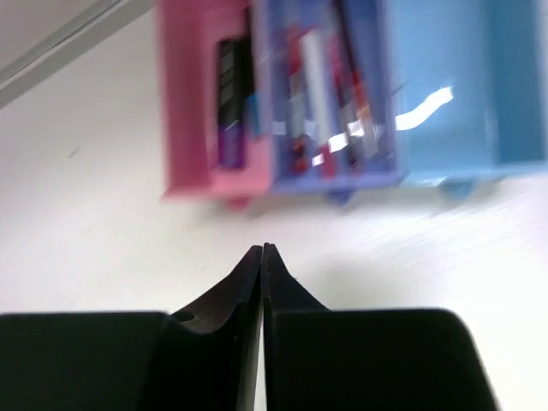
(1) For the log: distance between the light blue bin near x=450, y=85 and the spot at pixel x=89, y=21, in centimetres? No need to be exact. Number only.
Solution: 33
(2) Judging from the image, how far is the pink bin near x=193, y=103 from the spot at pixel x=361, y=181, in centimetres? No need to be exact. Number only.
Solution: 15
